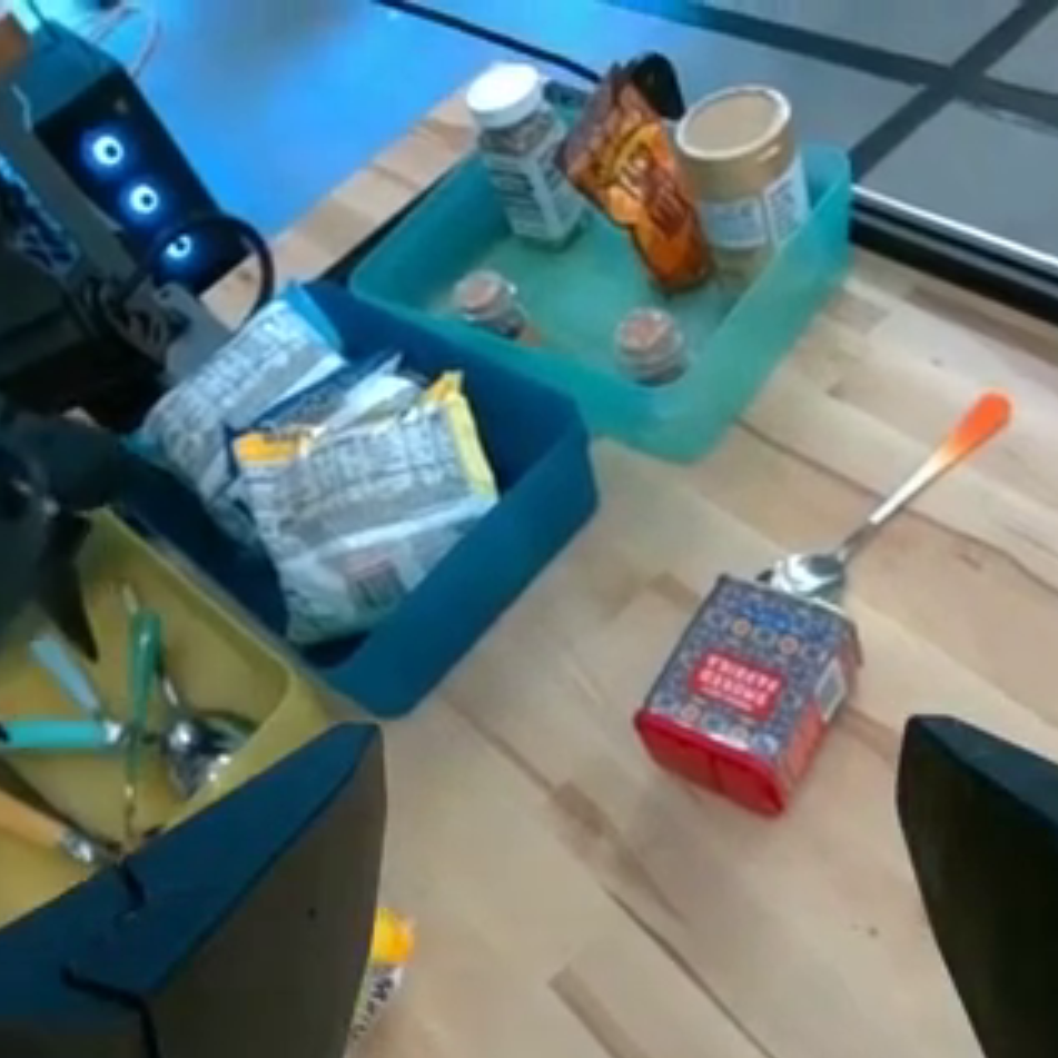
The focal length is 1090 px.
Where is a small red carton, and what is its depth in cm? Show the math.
Pixel: (755, 679)
Edges: (698, 783), (802, 597)
Apparent size = sqrt((802 - 698)**2 + (783 - 597)**2) = 213 px
True size ~ 9.0 cm
Distance from the camera = focal length * true size / apparent size = 1090 * 9.0 / 213 = 46.1 cm
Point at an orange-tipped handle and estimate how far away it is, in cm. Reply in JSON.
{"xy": [986, 418], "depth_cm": 53.3}
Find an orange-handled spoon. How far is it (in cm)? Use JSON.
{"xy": [809, 572], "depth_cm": 50.7}
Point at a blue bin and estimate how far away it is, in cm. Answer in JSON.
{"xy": [385, 665], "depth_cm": 51.5}
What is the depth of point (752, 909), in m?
0.439
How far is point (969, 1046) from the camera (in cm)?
38.7
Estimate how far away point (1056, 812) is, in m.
0.085
